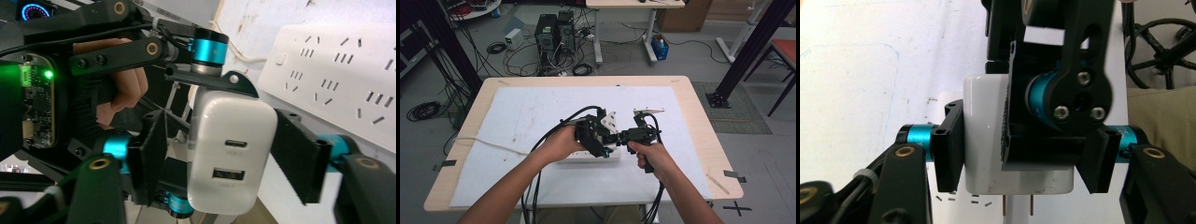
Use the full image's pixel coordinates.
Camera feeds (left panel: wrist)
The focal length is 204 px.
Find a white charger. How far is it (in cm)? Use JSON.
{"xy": [231, 156], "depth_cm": 6.3}
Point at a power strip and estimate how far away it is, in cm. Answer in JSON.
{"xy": [336, 70], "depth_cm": 18.0}
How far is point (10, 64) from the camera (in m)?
0.08
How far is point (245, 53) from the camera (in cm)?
37.7
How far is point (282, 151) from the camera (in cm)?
10.3
